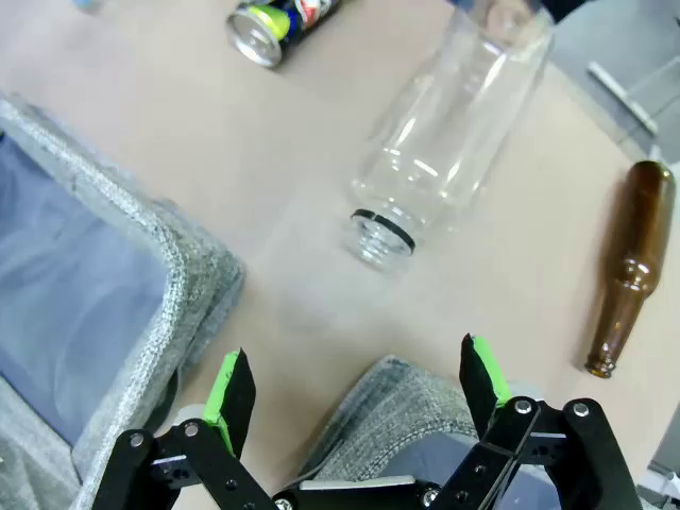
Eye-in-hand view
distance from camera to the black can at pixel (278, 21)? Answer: 0.220 meters
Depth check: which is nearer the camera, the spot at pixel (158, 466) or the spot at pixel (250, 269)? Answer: the spot at pixel (158, 466)
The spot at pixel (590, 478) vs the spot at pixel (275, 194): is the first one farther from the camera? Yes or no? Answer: no
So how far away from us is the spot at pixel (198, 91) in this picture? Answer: 0.256 meters
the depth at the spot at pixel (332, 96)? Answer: 0.268 meters
